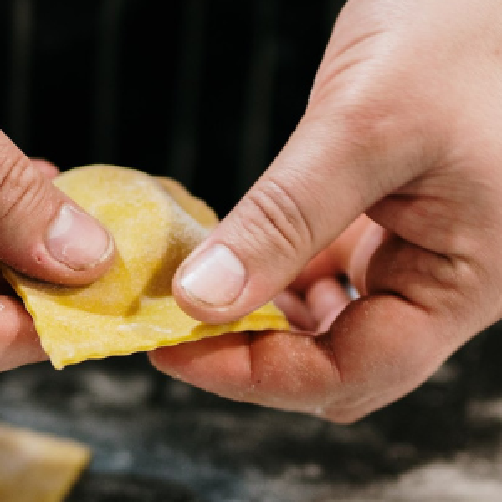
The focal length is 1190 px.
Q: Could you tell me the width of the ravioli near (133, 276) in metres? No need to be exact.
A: approx. 0.07 m
